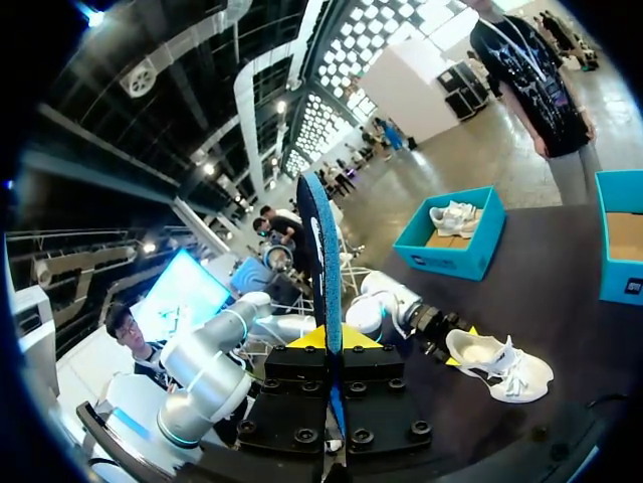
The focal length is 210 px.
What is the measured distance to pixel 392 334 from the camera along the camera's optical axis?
2.259ft

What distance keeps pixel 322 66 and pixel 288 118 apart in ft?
7.707

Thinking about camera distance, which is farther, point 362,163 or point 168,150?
point 362,163

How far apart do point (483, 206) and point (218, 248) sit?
270.53 inches

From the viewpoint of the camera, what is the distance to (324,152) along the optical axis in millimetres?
7237

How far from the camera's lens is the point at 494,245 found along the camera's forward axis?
1.848 feet

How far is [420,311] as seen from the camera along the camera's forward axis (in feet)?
1.620

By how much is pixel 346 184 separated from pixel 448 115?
4.035 metres

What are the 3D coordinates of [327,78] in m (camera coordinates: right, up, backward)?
(-0.300, 5.789, -5.601)

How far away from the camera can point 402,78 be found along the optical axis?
410.4 cm

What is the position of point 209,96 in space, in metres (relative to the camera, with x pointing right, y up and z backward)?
(-3.059, 3.660, -3.457)

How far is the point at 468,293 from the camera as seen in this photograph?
55.4 centimetres

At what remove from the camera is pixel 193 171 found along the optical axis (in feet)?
17.202

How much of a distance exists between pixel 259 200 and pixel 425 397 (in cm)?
763.1

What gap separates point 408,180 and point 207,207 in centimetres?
654.5

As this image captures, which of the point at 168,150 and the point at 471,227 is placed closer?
the point at 471,227

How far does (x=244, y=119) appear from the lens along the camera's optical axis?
4850 mm

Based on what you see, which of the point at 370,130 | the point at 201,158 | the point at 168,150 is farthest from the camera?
the point at 370,130

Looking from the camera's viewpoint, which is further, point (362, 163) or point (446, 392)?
point (362, 163)

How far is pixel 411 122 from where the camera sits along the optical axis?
199.16 inches

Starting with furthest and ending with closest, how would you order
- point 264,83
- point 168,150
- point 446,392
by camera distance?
point 264,83
point 168,150
point 446,392

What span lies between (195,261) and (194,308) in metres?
0.439

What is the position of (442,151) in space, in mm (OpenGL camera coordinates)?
(2280, 2043, -3776)
